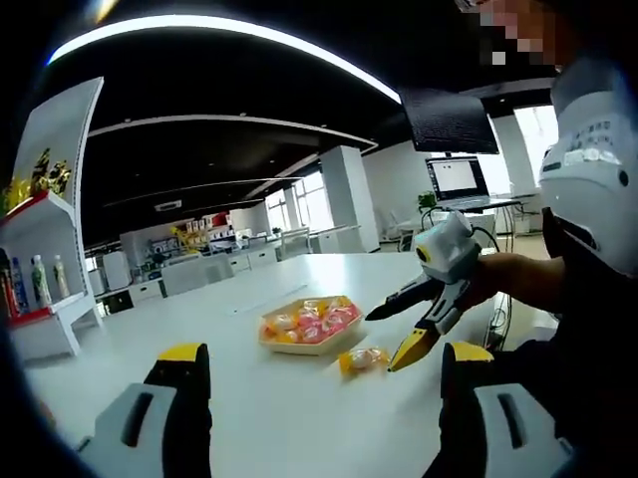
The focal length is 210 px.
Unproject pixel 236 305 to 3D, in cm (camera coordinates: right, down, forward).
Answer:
(-29.2, 20.8, 62.9)

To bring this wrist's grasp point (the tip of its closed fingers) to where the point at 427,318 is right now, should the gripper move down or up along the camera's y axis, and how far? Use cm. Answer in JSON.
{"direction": "down", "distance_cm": 3.6}

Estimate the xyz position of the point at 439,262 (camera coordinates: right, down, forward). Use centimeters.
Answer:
(13.8, 2.4, 22.8)

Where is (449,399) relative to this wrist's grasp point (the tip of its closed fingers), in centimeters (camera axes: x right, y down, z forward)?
(5.0, 1.1, -7.1)

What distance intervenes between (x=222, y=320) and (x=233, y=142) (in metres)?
3.626

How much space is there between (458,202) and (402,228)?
62.56 inches

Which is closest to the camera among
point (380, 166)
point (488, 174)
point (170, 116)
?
point (170, 116)

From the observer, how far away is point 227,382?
247mm

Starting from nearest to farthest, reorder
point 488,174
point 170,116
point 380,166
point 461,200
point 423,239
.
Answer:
point 423,239 < point 461,200 < point 170,116 < point 488,174 < point 380,166

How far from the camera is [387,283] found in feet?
1.893

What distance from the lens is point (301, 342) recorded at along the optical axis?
1.059 feet

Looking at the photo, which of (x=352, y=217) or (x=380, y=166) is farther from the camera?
(x=380, y=166)

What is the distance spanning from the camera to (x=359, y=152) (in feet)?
15.092

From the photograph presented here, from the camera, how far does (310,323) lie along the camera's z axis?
366 millimetres

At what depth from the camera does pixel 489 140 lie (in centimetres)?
75.0

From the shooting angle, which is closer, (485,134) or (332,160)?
(485,134)

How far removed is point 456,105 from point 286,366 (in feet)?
4.049

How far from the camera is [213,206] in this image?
5.518 meters

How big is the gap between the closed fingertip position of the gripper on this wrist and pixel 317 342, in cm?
22.4

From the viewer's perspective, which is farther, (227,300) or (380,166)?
(380,166)

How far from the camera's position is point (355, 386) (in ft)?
0.717

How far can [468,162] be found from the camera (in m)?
0.854

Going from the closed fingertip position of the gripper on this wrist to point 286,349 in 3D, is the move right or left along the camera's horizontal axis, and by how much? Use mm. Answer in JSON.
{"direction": "left", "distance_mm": 60}

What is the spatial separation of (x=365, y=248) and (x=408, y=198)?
5.334ft

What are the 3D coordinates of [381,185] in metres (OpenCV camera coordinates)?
(1.411, -1.424, 5.048)

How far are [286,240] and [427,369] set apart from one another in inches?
114.55

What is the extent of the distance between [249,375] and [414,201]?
4.915m
